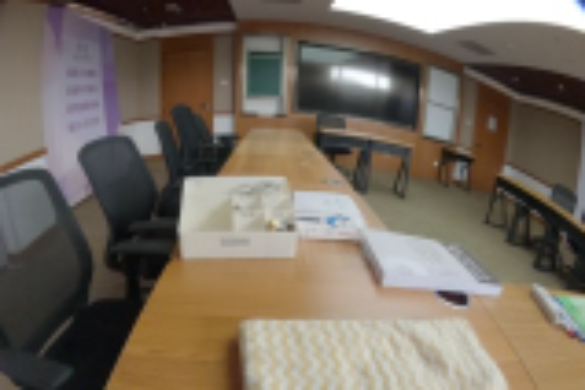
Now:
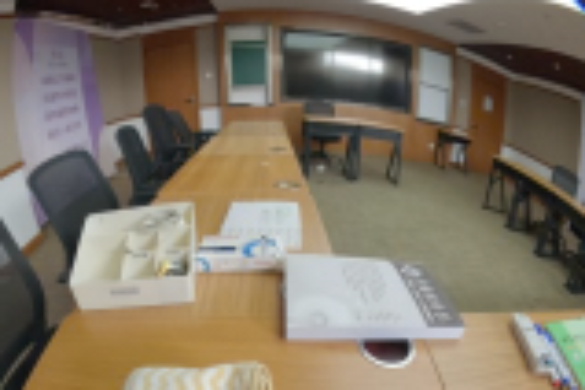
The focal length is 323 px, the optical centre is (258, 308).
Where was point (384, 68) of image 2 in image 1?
[391, 85]
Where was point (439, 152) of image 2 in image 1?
[443, 170]
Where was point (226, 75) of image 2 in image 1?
[241, 84]
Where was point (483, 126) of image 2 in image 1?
[487, 145]
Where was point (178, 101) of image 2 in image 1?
[194, 105]
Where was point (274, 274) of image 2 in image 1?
[353, 243]
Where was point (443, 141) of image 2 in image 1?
[447, 159]
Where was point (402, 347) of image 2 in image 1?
[462, 298]
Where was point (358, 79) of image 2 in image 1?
[366, 94]
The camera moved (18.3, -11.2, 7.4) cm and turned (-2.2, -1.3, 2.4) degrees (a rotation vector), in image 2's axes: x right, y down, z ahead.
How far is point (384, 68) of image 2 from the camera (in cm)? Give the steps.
Match in image 1: (391, 85)
Lens distortion: too large to triangulate
Estimated depth ≈ 399.1 cm
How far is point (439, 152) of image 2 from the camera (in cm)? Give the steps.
Match in image 1: (443, 170)
Lens distortion: too large to triangulate
Estimated depth ≈ 485.4 cm
